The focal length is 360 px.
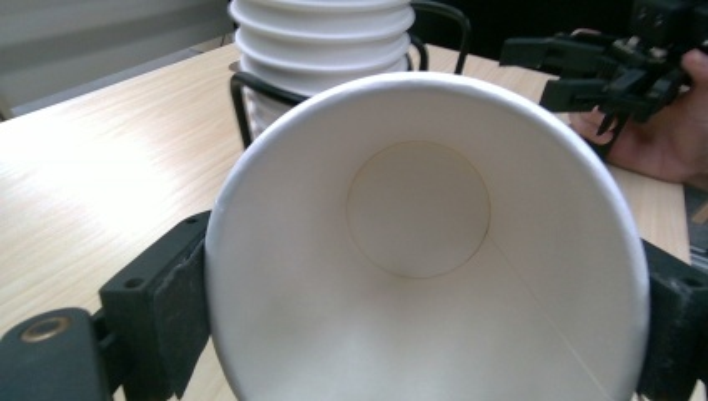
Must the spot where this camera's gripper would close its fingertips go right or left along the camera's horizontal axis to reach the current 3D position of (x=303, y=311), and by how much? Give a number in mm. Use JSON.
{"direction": "left", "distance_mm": 23}

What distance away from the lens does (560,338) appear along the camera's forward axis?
74 millimetres

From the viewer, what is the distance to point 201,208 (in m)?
0.29

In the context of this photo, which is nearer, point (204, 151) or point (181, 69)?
point (204, 151)

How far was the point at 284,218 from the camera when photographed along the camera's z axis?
87mm

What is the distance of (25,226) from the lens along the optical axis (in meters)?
0.27

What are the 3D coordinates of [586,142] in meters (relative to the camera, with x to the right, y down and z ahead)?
(0.222, -0.055, 0.344)

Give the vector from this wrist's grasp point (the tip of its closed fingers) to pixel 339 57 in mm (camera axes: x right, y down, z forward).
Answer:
(-16, -69, 41)

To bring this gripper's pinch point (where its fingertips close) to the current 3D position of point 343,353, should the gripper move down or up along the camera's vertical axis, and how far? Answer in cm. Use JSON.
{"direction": "down", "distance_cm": 3.2}

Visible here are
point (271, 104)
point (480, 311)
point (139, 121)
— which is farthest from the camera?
point (139, 121)

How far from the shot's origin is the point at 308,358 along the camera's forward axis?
0.09 meters

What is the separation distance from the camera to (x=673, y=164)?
33.1cm

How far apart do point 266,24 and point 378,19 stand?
4.6 cm

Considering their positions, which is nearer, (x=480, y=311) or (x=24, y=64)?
(x=480, y=311)

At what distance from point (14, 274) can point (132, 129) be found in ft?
0.60

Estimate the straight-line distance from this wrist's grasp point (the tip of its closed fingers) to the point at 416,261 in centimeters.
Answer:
2.1

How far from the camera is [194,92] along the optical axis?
0.44 metres

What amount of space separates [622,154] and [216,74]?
18.90 inches

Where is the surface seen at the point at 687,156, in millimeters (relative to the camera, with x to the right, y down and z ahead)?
(296, -40, 320)

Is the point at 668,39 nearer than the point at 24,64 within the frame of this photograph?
Yes

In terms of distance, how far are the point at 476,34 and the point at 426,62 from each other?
92.6 centimetres

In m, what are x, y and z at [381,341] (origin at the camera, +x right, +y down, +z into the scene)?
(0.007, 0.038, 0.099)

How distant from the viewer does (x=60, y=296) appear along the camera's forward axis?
0.22 metres

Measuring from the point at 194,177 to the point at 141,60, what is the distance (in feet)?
4.73

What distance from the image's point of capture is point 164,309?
2.43 inches

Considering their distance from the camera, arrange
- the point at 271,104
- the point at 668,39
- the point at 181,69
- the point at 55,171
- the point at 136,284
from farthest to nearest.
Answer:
1. the point at 181,69
2. the point at 55,171
3. the point at 668,39
4. the point at 271,104
5. the point at 136,284
